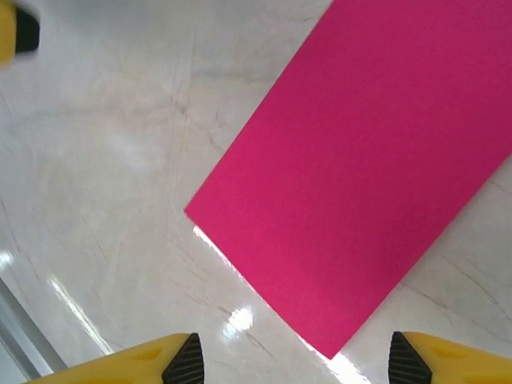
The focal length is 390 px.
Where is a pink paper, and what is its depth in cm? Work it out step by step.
Pixel: (429, 66)
Endpoints: (314, 30), (485, 178)
Span in pixels = √((485 - 314)² + (178 - 30)²) = 226 px
Physical span ≈ 9.3 cm
Depth = focal length × physical span / span in pixels = 390 × 9.3 / 226 = 16.0 cm
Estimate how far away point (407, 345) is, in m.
0.080
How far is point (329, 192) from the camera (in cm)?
16.3
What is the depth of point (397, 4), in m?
0.154
